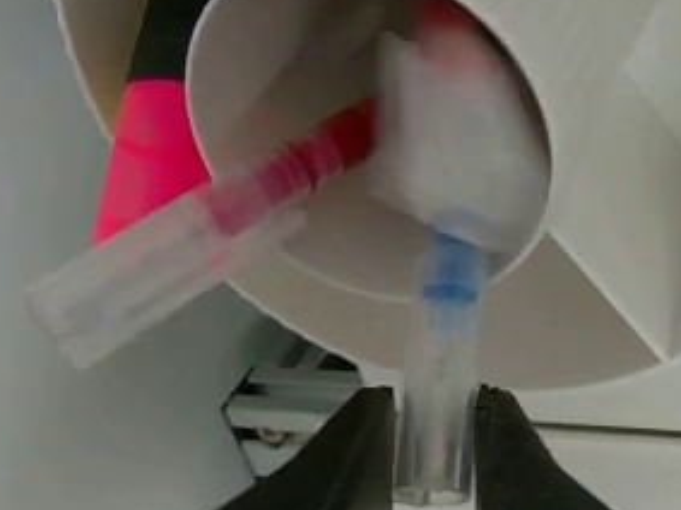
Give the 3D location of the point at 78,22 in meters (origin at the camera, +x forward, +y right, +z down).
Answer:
(0.187, -0.048, -0.043)

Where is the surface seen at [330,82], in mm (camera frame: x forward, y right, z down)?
(186, -1, -33)

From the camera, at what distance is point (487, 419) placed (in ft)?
0.41

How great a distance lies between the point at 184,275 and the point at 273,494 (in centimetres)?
5.8

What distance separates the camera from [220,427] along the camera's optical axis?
1.418 ft

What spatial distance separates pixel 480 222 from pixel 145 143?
64 mm

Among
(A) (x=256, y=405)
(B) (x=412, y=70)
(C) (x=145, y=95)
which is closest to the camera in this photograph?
(B) (x=412, y=70)

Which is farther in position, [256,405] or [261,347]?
[261,347]

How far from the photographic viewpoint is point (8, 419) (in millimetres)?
346

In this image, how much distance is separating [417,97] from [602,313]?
65 millimetres

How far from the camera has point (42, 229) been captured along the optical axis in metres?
0.36

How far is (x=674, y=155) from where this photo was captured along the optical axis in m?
0.23

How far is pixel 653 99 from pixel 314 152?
11.6 cm

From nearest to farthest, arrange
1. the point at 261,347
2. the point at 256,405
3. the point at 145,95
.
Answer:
1. the point at 145,95
2. the point at 256,405
3. the point at 261,347

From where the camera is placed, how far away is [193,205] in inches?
6.07

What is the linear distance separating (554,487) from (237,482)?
35.9 cm

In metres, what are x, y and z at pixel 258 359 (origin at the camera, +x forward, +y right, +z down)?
(0.441, -0.036, 0.048)

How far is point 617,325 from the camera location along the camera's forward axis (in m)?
0.19

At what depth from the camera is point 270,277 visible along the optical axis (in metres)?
0.21

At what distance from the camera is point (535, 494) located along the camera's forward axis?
0.311ft

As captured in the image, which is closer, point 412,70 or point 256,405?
point 412,70

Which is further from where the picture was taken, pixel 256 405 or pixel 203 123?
pixel 256 405

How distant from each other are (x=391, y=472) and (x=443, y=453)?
0.01 metres
